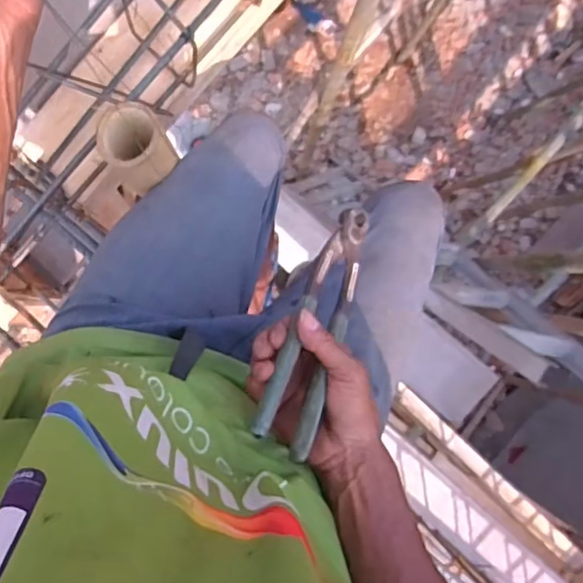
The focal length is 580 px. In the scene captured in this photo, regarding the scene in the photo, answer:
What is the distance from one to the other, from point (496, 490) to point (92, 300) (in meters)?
0.987

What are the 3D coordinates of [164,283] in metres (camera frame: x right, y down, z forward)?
(-0.122, -0.007, 0.533)

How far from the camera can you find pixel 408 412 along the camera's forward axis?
3.954 ft

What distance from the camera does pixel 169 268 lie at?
53.7cm

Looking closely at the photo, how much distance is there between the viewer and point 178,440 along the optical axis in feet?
1.261

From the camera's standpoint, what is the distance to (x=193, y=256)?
554 mm

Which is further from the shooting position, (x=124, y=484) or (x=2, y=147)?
(x=2, y=147)

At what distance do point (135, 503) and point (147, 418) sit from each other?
0.272 ft

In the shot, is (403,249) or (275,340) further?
(403,249)

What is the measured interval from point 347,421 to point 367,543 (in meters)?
0.090

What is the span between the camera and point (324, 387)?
449 mm

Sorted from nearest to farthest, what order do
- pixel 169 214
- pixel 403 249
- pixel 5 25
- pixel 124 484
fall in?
pixel 124 484
pixel 5 25
pixel 169 214
pixel 403 249

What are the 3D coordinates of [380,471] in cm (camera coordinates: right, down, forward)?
(6.2, 13.5, 44.7)

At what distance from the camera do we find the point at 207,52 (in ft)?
2.696

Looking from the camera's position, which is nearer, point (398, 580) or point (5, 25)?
point (5, 25)

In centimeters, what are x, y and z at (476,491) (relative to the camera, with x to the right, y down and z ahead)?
(35.1, 39.6, 121.7)

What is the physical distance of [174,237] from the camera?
0.545 metres

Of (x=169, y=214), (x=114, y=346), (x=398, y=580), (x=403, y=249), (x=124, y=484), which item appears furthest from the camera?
(x=403, y=249)

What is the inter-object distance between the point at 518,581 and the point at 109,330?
1.009 metres

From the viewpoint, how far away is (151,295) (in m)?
0.527

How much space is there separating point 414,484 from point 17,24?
1042 millimetres

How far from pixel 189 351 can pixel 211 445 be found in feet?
0.272

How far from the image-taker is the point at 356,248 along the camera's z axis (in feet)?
1.678
